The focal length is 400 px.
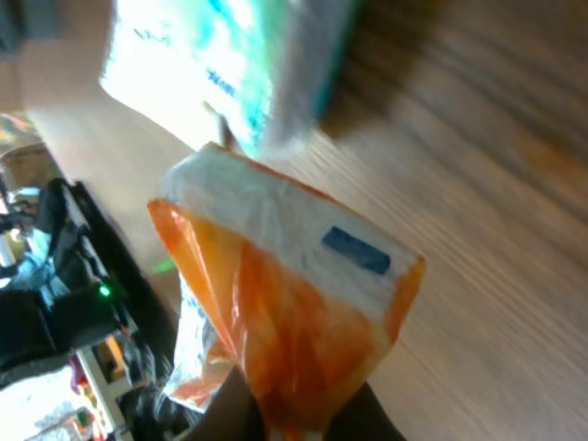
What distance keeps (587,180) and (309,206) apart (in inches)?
2.41

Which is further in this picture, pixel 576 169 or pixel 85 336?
pixel 85 336

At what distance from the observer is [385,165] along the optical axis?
129 millimetres

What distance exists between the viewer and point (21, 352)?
362 mm

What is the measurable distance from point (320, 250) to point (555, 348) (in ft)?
0.240

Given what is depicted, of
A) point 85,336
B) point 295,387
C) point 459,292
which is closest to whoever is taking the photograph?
point 295,387

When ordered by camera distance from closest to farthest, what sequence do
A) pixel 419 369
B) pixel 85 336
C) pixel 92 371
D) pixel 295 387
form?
1. pixel 295 387
2. pixel 419 369
3. pixel 85 336
4. pixel 92 371

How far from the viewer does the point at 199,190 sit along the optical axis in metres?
0.087

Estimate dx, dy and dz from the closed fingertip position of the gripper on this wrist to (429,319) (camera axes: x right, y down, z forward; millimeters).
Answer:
(47, -1, 40)

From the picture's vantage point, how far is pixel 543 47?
8.5cm

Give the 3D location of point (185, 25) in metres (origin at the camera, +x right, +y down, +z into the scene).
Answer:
(-0.040, -0.071, 0.144)

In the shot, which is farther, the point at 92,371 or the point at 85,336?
the point at 92,371

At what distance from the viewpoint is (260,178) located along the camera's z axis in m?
0.089

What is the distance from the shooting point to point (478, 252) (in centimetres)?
11.3

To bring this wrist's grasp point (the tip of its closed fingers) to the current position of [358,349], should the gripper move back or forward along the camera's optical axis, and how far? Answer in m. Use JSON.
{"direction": "back", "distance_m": 0.023}

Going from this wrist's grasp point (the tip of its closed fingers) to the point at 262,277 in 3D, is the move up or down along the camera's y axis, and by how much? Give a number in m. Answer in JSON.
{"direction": "up", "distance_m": 0.023}

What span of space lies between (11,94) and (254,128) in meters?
0.796

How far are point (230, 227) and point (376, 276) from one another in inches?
1.23

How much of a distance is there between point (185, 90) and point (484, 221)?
129 mm

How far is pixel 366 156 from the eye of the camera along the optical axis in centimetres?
13.4

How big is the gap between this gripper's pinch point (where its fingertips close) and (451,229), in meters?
0.061

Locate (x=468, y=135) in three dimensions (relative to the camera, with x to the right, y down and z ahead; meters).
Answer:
(0.046, -0.022, 0.104)

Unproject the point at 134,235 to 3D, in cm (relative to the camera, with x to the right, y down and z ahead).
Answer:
(-16.7, 1.6, 41.3)

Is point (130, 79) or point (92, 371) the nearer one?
point (130, 79)

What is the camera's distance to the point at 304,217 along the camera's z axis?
84mm

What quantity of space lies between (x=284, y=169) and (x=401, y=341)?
84mm

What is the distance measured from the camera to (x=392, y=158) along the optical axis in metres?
0.126
